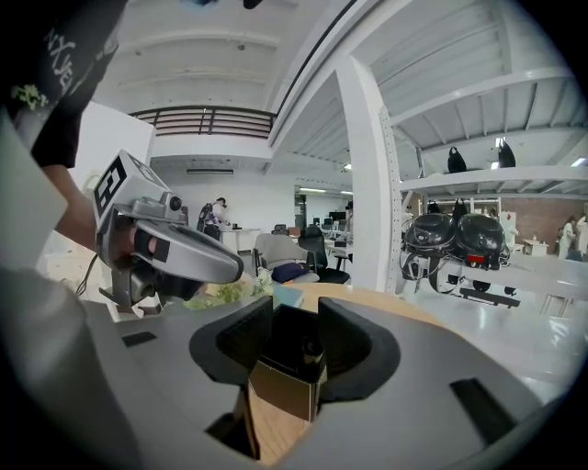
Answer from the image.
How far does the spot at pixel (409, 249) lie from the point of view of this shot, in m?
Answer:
0.675 meters
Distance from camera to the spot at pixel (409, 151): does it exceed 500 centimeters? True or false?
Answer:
false
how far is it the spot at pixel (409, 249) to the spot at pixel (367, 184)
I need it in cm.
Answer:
46.4 centimeters
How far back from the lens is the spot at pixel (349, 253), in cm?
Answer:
201.0 centimeters
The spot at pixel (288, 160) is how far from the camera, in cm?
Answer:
318.4 centimeters
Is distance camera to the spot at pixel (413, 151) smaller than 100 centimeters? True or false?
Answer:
false
